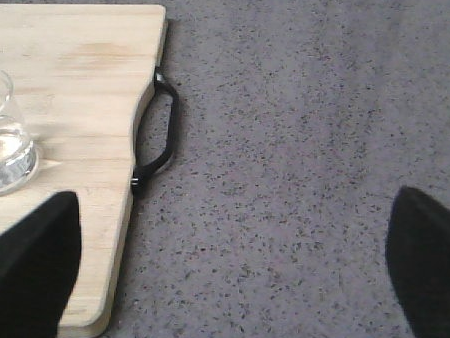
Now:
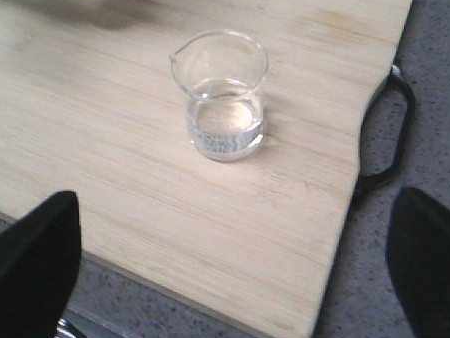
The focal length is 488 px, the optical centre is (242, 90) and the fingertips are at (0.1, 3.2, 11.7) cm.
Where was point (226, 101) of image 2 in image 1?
out of view
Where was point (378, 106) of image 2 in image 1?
[151, 110]
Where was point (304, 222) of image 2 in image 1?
[87, 220]
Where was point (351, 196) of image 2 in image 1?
[129, 185]
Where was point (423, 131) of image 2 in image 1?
[191, 119]
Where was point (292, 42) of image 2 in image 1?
[60, 76]
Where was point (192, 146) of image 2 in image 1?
out of view
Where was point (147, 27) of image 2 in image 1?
out of view
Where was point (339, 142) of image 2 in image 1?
[113, 145]
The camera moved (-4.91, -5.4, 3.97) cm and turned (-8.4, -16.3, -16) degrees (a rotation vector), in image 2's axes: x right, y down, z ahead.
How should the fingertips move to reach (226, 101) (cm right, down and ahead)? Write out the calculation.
In image 1: out of view, so can't triangulate
Depth by eye ≈ 27.1 cm
Right of the camera = (x - centre x) * depth / focal length = (226 - 242) * 27.1 / 488 = -0.9 cm
Down from the camera = (y - centre y) * depth / focal length = (101 - 90) * 27.1 / 488 = 0.6 cm
From the fingertips = (right, down, depth) - fingertips = (-0.9, 0.6, 27.1) - (0.1, 3.2, 11.7) = (-1.0, -2.6, 15.4) cm
Between the fingers? no
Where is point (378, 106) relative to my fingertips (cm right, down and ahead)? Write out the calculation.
In image 1: (151, 110)
Lens distortion: small
Corrected for the turn = (151, 110) rotated by (8.4, 16.3, 16) degrees = (297, 32)
Parallax in x = 297 - 378 = -81 px
Pixels from centre = 297 - 242 = 55 px
Depth = (focal length * move right - pixels from centre * move ahead) / parallax = (488 * (-4.91) - 55 * 3.97) / (-81) = (-2396.08 - 218.35) / (-81) = -2614.43 / (-81) = 32.3 cm
Right of the camera = (x - centre x) * depth / focal length = (378 - 242) * 32.3 / 488 = 9.0 cm
Down from the camera = (y - centre y) * depth / focal length = (106 - 90) * 32.3 / 488 = 1.1 cm
From the fingertips = (right, down, depth) - fingertips = (9.0, 1.1, 32.3) - (0.1, 3.2, 11.7) = (8.9, -2.1, 20.6) cm
Between the fingers? no
